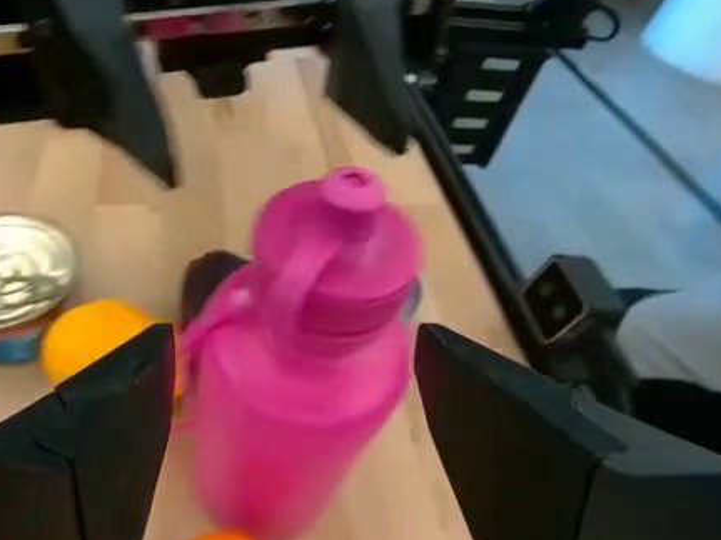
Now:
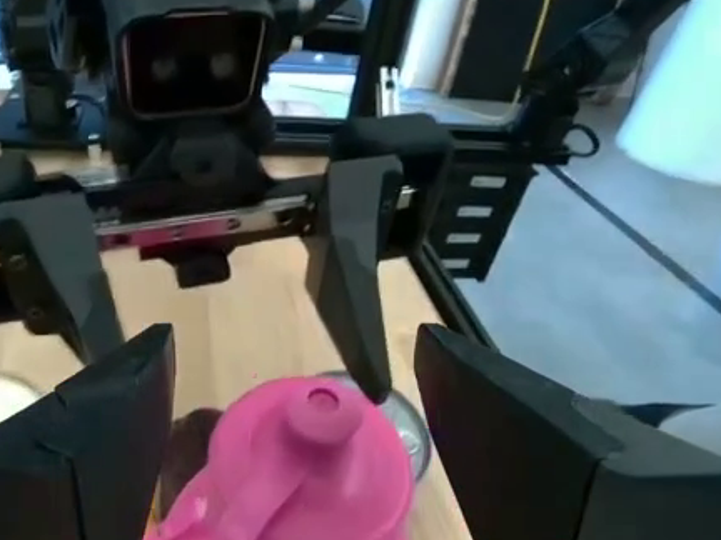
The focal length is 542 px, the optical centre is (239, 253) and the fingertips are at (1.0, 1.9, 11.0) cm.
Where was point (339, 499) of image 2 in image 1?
[362, 265]
